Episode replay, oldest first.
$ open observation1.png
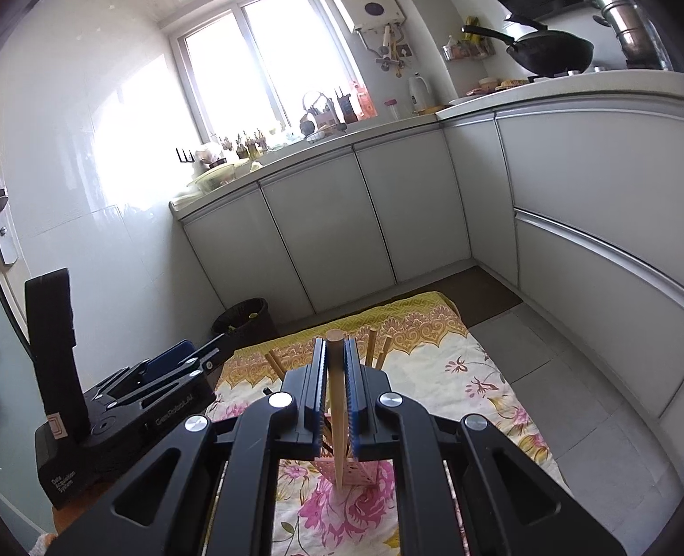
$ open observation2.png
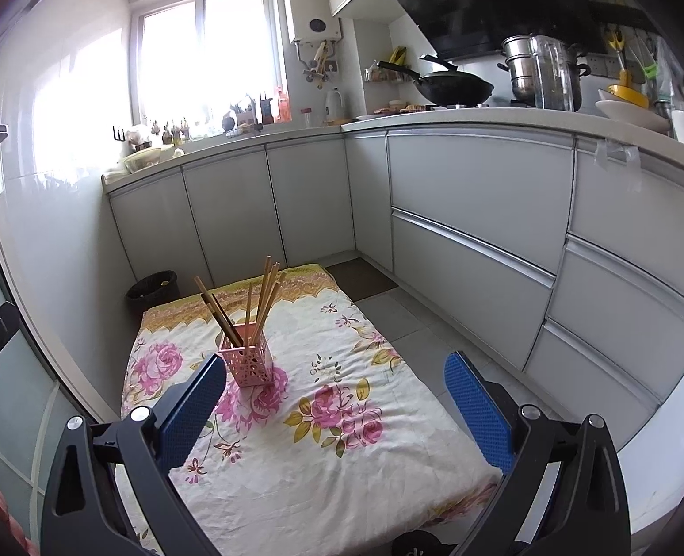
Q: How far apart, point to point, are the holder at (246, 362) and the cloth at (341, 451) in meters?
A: 0.23 metres
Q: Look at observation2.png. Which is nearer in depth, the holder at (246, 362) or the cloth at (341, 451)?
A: the cloth
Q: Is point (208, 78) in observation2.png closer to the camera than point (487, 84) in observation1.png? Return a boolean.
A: false
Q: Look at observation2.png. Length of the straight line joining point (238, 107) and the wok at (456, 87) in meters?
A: 1.37 metres
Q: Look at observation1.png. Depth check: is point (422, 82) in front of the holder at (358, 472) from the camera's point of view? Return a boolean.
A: false
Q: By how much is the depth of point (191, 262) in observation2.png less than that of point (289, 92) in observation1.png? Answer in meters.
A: 0.22 metres
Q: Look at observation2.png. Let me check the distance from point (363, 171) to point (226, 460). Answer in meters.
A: 1.22 metres
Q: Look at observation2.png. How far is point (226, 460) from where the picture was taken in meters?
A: 0.33 metres
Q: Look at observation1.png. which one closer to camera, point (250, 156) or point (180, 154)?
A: point (180, 154)
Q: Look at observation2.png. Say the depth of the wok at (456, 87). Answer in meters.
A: 0.77 metres
